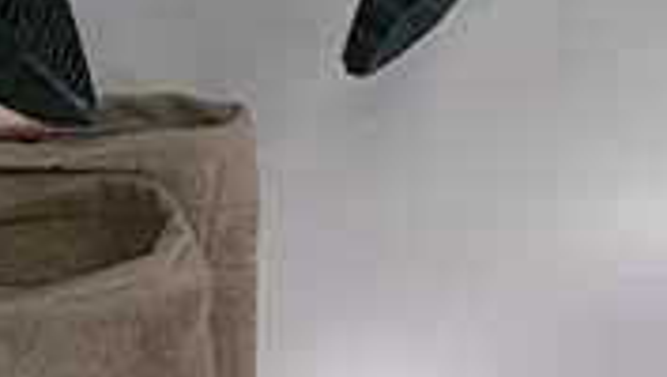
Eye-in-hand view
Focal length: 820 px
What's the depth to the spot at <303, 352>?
That's 44.5 centimetres.
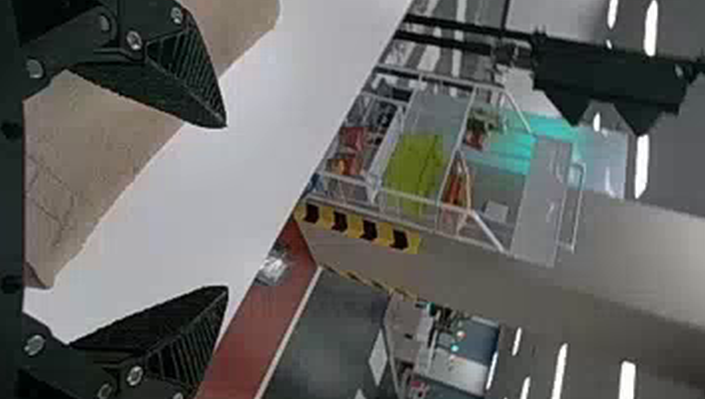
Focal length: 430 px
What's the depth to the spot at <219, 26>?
That's 44.6 centimetres.
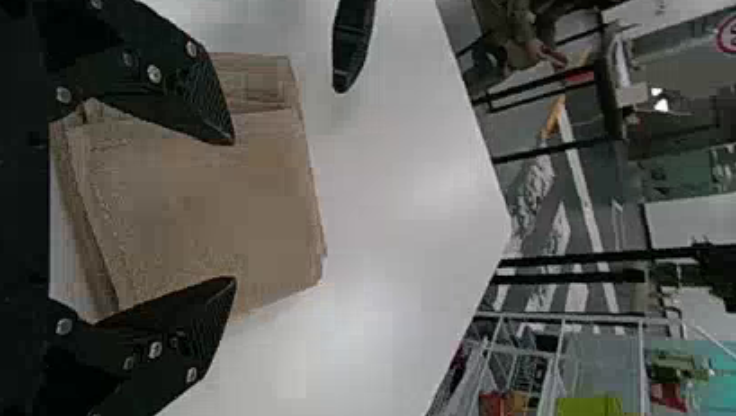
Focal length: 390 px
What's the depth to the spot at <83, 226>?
That's 24.1 centimetres.
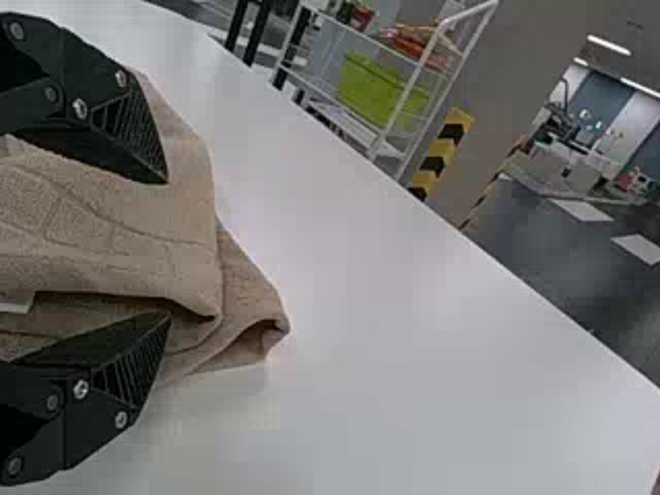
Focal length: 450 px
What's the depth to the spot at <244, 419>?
That's 21.4 centimetres.
